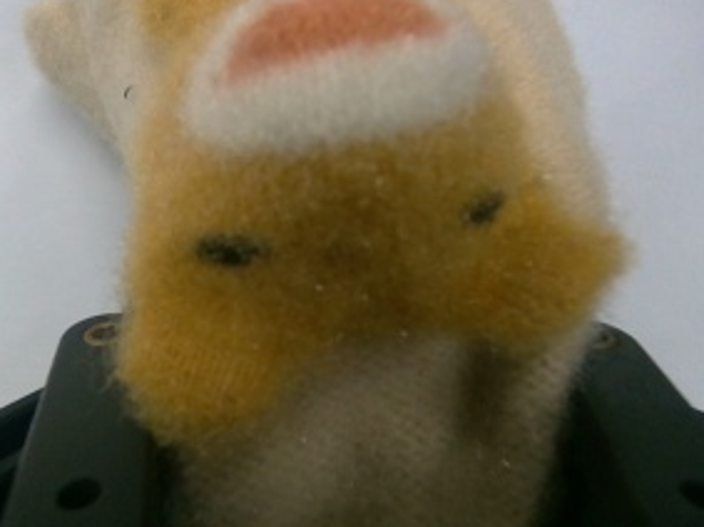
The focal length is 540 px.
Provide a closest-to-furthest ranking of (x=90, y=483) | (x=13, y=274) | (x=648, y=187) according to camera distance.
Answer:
(x=90, y=483) → (x=13, y=274) → (x=648, y=187)

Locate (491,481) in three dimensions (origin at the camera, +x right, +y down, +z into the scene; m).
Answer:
(0.017, 0.026, 0.068)

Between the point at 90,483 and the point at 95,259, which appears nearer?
the point at 90,483

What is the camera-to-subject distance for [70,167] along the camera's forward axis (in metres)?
0.123

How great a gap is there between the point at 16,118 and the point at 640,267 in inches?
6.13

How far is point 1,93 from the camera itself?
0.124 meters

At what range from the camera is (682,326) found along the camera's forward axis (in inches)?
5.37

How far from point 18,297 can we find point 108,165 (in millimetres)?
38

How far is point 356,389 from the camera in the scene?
62mm

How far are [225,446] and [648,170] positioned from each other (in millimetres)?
127

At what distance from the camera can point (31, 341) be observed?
0.116 metres

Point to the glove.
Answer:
(354, 274)

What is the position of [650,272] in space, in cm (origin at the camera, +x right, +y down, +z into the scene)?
(7.0, 0.2, 13.7)

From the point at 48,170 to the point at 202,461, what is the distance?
0.095 metres

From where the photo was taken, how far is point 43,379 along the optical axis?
11.4cm

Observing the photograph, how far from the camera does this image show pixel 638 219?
139mm

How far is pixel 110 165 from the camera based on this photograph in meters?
0.125

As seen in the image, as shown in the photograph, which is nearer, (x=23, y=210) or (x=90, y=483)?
(x=90, y=483)
